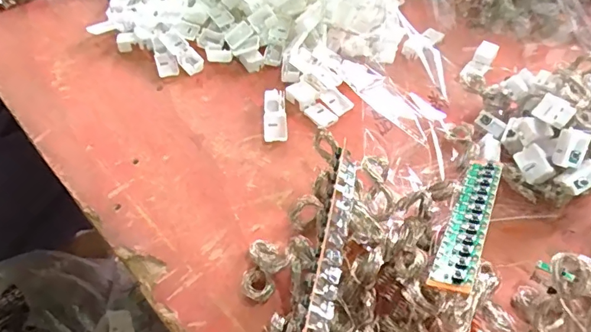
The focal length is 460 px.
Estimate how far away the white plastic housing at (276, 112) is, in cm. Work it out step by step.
Edges: (274, 89), (275, 141)
Physical span ≈ 4.6 cm
Apparent span = √((275 − 274)² + (141 − 89)²) = 52 px
Depth = focal length × physical span / apparent span = 460 × 4.6 / 52 = 40.7 cm
